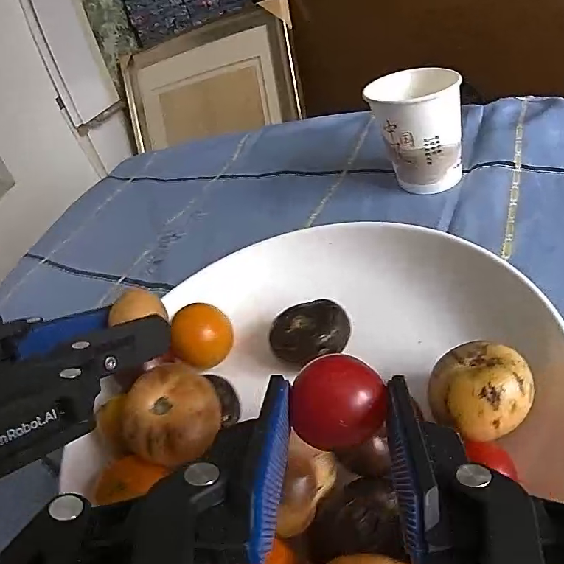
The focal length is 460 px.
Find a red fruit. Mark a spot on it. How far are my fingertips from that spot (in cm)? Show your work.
Where the fingertips would meet: pixel (343, 400), depth ≈ 12.9 cm
Red fruit: pixel (339, 399), depth ≈ 11.5 cm
Ahead = object depth - fingertip depth = 11.5 - 12.9 = -1.4 cm
Right of the fingertips ≈ -0.1 cm
Down from the fingertips ≈ -0.4 cm
Straight-line distance = √(ahead² + right² + down²) = √((-1.4)² + (-0.1)² + (-0.4)²) = 1.5 cm
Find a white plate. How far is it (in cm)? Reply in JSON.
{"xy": [409, 259], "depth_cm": 25.5}
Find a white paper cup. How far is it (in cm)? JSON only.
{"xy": [418, 128], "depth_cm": 30.3}
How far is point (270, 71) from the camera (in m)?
1.145
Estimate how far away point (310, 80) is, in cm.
118.2
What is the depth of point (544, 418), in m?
0.164
